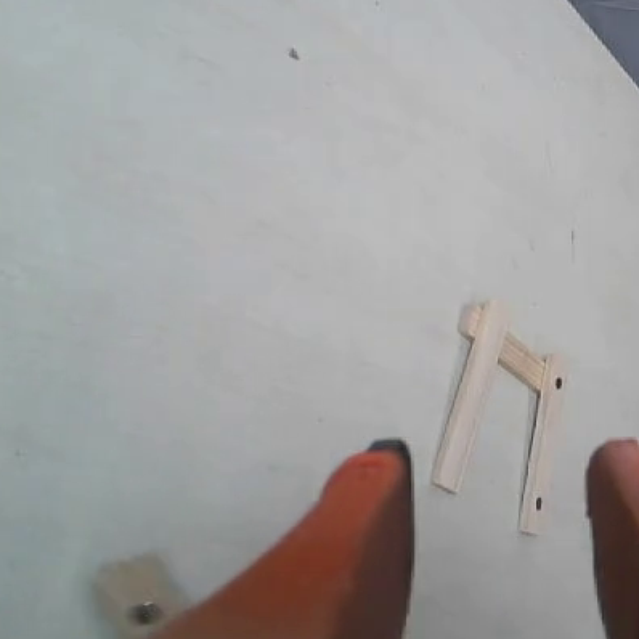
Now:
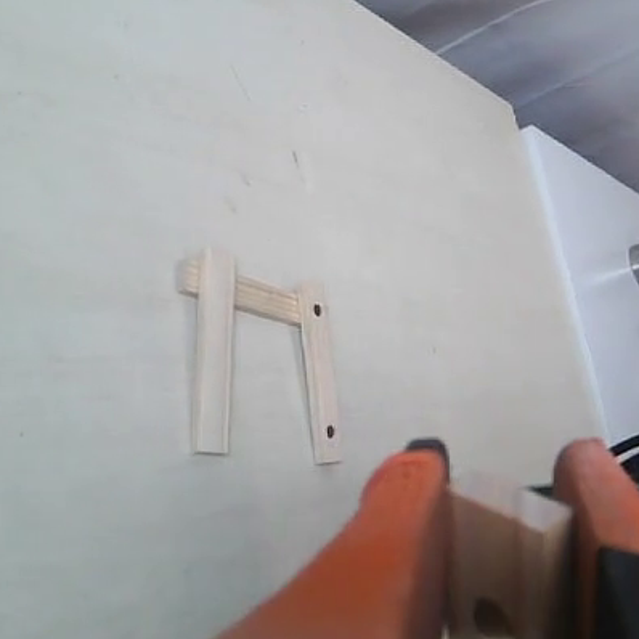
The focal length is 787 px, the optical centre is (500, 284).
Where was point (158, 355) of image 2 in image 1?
[430, 384]
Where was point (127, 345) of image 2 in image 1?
[411, 368]
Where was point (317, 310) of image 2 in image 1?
[558, 383]
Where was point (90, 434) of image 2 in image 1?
[366, 438]
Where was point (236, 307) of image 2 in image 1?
[499, 360]
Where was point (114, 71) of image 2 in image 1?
[464, 126]
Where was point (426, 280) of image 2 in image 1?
out of view
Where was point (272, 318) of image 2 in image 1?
[520, 379]
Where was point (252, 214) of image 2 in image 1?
[529, 278]
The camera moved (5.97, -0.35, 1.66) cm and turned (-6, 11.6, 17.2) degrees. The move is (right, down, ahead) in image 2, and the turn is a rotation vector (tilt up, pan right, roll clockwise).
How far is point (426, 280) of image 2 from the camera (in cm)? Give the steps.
Match in image 1: out of view, so can't triangulate
Depth ≈ 66.0 cm
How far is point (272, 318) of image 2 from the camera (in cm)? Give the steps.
Match in image 1: (520, 379)
Lens distortion: small
With the camera's turn undone = (520, 379) rotated by (6, -11.6, -17.2) degrees = (377, 311)
Parallax in x = 377 - 272 = 105 px
Pixels from centre = 377 - 500 = -123 px
Depth = (focal length × move right - pixels from centre × move ahead) / parallax = (787 × 5.97 - (-123) × 1.66) / 105 = (4698.39 - (-204.18)) / 105 = 4902.57 / 105 = 46.7 cm
